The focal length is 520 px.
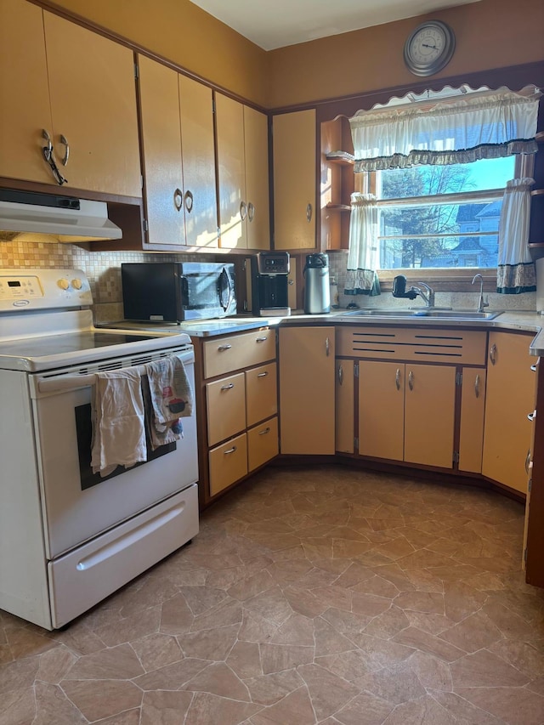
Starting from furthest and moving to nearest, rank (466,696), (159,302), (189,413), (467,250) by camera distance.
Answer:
(467,250) > (159,302) > (189,413) > (466,696)

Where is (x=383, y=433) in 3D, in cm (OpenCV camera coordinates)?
(64, 41, 299)

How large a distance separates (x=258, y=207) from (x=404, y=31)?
128 cm

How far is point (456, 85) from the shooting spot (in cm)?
287

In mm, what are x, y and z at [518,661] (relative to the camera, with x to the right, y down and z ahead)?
(757, 917, 1591)

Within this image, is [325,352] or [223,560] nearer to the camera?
[223,560]

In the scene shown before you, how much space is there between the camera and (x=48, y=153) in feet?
6.51

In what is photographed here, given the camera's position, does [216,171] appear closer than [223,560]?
No

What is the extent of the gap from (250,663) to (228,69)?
2974mm

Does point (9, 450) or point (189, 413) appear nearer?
point (9, 450)

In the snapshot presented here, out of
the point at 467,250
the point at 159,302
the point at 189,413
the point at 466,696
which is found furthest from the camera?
the point at 467,250

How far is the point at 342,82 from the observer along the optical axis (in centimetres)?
317

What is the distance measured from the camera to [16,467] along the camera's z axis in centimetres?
170

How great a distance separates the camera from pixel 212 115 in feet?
9.36

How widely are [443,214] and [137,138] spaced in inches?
78.1

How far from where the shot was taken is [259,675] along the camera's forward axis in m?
1.56

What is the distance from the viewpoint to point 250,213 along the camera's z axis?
323cm

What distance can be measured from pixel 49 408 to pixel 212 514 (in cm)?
118

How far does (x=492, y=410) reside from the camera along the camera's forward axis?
2645mm

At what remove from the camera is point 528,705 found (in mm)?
1428

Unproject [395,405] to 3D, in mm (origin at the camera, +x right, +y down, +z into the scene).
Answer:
(698, 245, 2930)

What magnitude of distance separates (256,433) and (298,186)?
1.62 meters

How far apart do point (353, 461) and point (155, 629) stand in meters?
1.70
